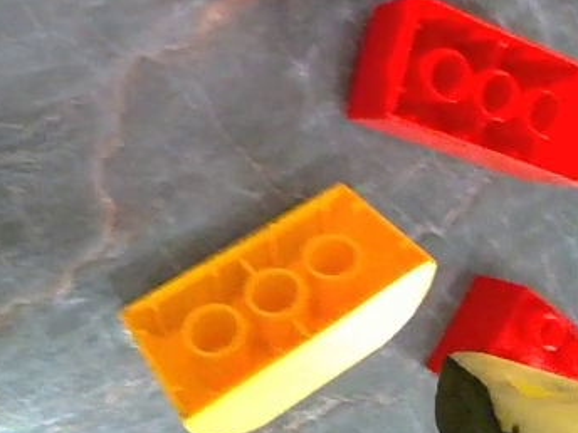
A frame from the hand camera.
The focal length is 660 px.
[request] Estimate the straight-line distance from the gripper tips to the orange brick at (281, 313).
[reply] about 2.0 inches
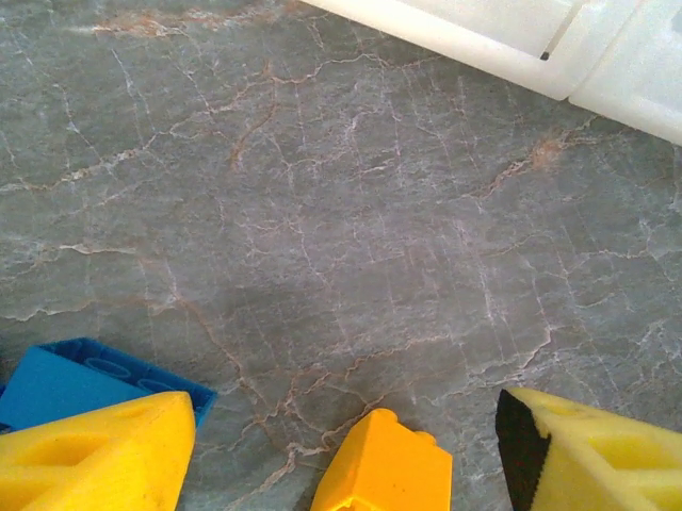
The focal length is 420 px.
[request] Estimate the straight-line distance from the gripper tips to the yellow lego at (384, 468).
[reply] about 1.7 inches
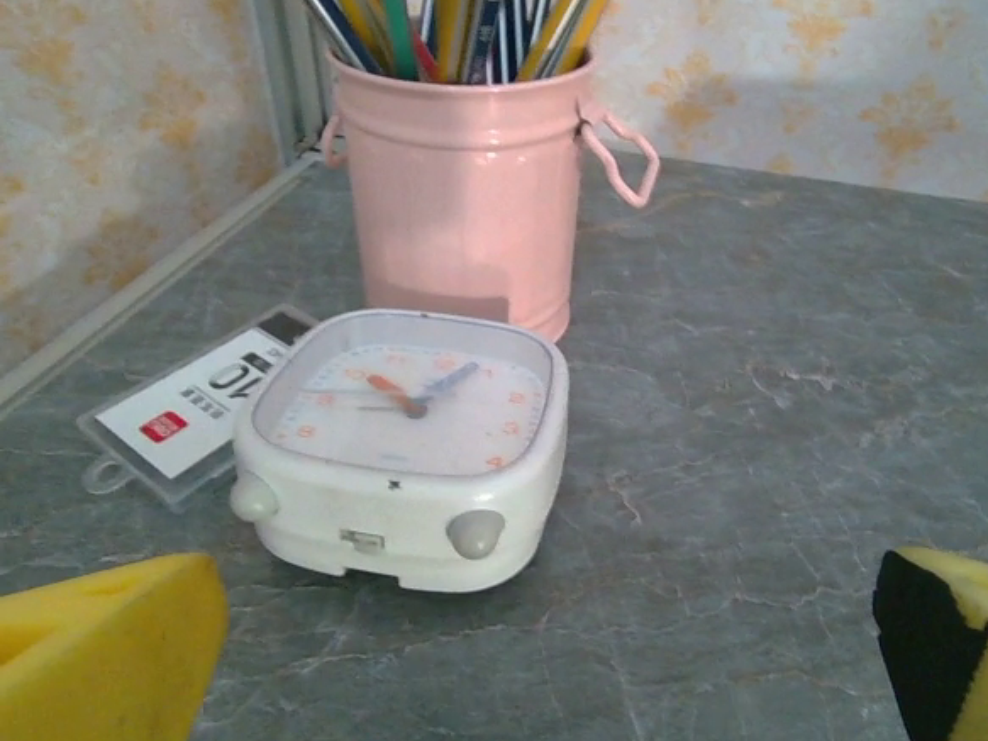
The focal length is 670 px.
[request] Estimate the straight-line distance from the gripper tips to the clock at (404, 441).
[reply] about 4.0 inches
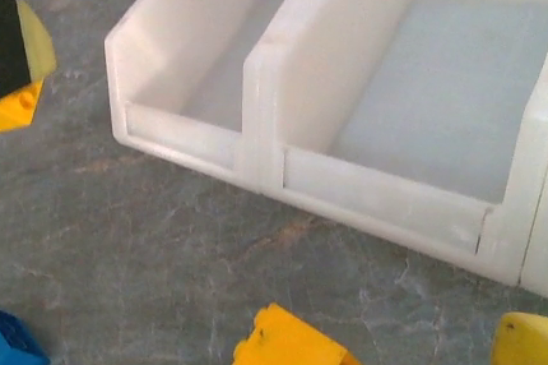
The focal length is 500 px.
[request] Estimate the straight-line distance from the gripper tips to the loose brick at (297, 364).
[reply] about 4.5 inches
